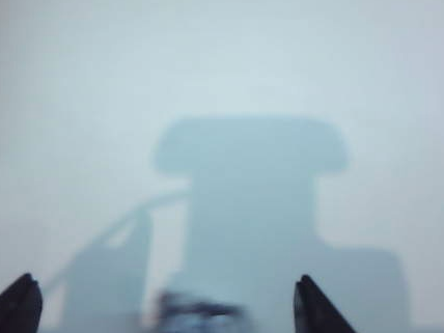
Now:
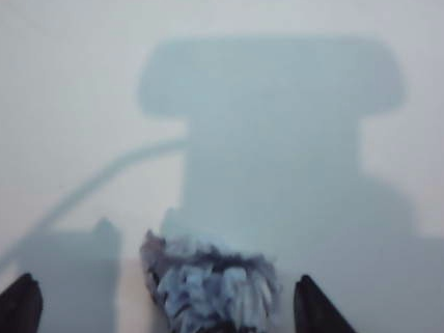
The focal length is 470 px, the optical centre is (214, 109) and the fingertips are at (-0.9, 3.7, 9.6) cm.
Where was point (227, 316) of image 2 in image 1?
out of view
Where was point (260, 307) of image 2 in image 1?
out of view
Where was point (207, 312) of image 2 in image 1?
out of view
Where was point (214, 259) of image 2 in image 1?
[206, 308]
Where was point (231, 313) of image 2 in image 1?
out of view
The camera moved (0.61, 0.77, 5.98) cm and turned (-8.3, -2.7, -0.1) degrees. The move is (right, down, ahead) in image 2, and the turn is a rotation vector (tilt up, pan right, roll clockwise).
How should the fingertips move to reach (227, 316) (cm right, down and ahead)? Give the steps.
Same point in image 1: out of view, so can't triangulate
Depth by eye ≈ 12.1 cm
Right of the camera = (x − centre x) × depth / focal length = (227 − 214) × 12.1 / 470 = 0.3 cm
Down from the camera = (y − centre y) × depth / focal length = (316 − 109) × 12.1 / 470 = 5.3 cm
From the fingertips = (right, down, depth) − fingertips = (0.3, 5.3, 12.1) − (-0.9, 3.7, 9.6) = (1.2, 1.6, 2.5) cm
Would the fingertips close on that exact spot? no
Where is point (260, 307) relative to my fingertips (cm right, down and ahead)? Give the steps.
Same point in image 1: out of view, so can't triangulate
Depth by eye ≈ 12.6 cm
Right of the camera = (x − centre x) × depth / focal length = (260 − 214) × 12.6 / 470 = 1.2 cm
Down from the camera = (y − centre y) × depth / focal length = (307 − 109) × 12.6 / 470 = 5.3 cm
From the fingertips = (right, down, depth) − fingertips = (1.2, 5.3, 12.6) − (-0.9, 3.7, 9.6) = (2.1, 1.6, 3.0) cm
Would the fingertips close on that exact spot? no
